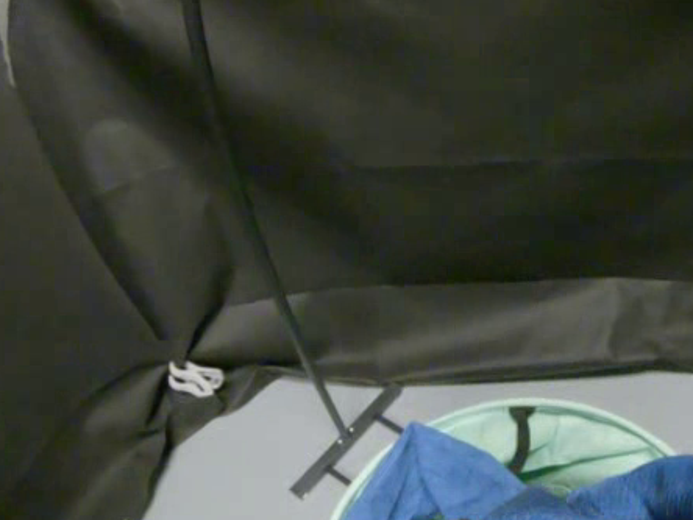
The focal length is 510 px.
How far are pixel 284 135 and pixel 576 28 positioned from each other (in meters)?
0.425

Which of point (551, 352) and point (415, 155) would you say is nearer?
point (415, 155)

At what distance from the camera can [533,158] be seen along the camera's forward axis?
64.4cm

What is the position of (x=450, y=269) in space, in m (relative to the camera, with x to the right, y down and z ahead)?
(0.174, 0.017, 0.829)

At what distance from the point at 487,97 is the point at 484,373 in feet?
1.928

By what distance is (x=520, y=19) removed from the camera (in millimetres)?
516

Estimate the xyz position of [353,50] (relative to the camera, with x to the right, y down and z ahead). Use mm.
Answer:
(-10, -305, 599)

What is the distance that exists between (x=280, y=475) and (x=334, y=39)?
2.782 feet

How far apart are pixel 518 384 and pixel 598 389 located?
0.550 ft

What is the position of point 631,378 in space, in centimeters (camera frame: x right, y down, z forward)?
(57.8, 27.6, 87.6)

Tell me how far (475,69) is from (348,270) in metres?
0.454

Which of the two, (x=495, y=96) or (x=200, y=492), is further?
(x=200, y=492)

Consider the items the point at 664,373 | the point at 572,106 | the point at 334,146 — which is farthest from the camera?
the point at 664,373

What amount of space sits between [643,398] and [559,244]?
44.2cm

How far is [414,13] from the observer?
545 mm

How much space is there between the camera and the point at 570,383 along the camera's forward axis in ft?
2.962

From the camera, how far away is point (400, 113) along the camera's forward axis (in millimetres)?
648

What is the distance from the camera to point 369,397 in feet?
3.184

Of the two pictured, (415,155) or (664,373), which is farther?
(664,373)

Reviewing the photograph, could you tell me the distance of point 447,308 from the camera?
2.996 ft

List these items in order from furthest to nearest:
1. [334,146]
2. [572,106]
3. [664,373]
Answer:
[664,373] > [334,146] > [572,106]

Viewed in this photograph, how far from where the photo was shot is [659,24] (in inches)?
18.24

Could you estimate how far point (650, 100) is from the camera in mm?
538
